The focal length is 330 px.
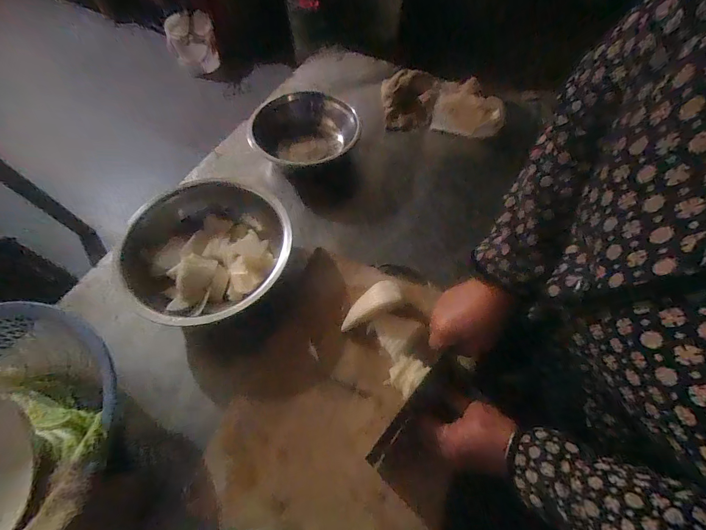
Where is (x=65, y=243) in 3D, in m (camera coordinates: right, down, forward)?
(-1.082, -0.080, 1.255)

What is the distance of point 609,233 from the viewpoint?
227 millimetres

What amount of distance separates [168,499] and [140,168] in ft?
5.084

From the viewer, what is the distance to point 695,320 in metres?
0.173

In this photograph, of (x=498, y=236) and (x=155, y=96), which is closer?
(x=498, y=236)

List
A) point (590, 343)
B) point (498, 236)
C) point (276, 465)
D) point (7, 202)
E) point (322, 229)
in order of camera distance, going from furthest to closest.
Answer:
point (7, 202)
point (322, 229)
point (276, 465)
point (498, 236)
point (590, 343)

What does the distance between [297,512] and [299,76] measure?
0.884 meters

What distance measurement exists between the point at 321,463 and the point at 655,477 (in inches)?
13.31

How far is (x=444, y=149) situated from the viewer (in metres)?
0.739

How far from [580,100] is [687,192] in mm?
164

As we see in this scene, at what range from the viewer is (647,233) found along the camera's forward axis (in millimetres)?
199

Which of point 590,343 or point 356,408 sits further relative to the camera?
point 356,408

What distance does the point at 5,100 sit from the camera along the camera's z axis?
118.6cm

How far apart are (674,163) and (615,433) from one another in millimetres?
303

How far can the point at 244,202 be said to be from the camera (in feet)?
1.959

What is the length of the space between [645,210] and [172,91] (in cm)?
166.2

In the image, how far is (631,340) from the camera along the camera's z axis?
207 millimetres

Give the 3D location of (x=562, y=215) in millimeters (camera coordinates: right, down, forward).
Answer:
(207, -49, 331)

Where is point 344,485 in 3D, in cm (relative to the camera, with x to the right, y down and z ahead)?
(-1.0, 27.5, 41.8)

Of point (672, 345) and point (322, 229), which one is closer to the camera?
point (672, 345)

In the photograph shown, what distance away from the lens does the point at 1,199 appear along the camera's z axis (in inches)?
41.78

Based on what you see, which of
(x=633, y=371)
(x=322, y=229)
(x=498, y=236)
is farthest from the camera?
(x=322, y=229)

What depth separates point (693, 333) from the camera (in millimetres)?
173
